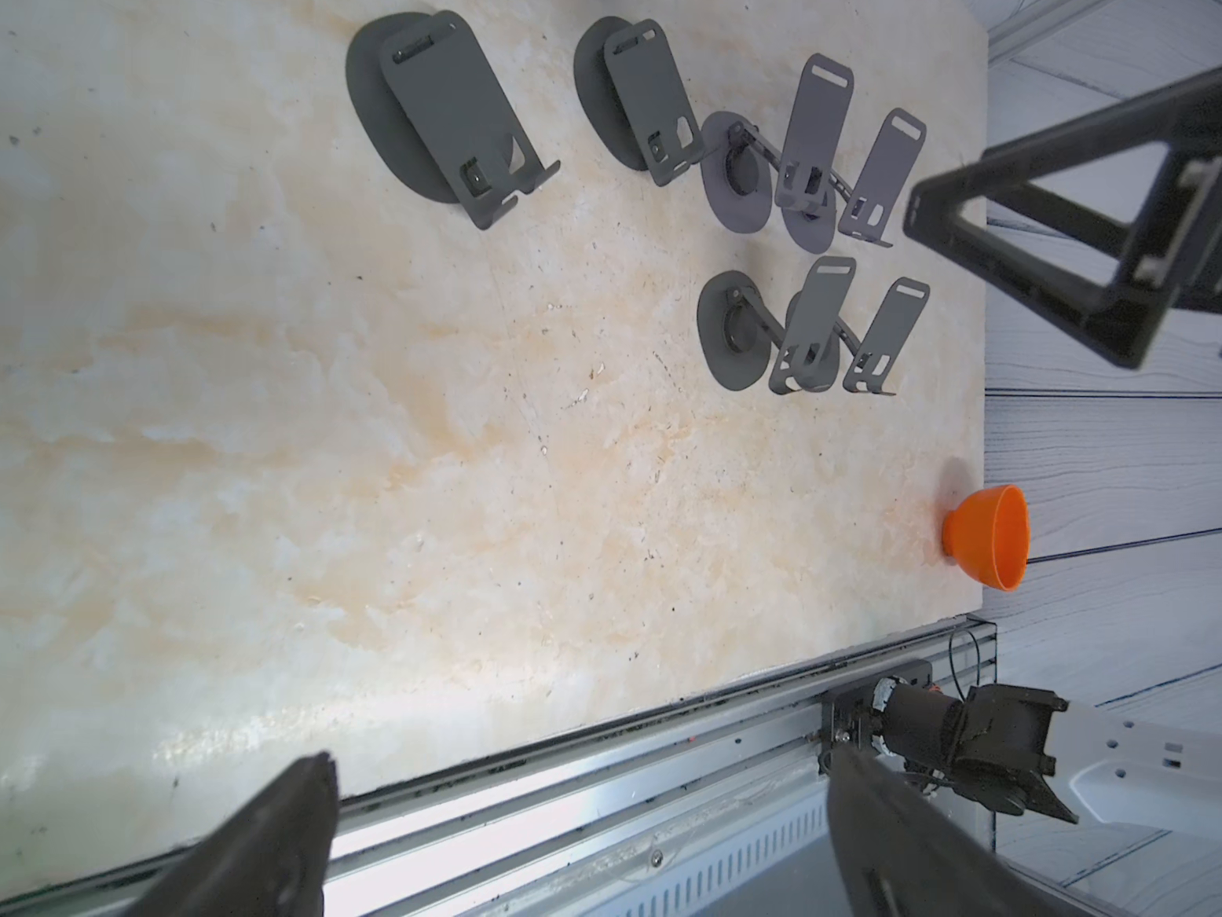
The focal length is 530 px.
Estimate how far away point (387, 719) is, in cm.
25.7
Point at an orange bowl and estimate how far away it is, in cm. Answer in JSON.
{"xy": [984, 535], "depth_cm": 56.5}
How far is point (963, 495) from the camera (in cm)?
63.9
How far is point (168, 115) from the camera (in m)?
0.21
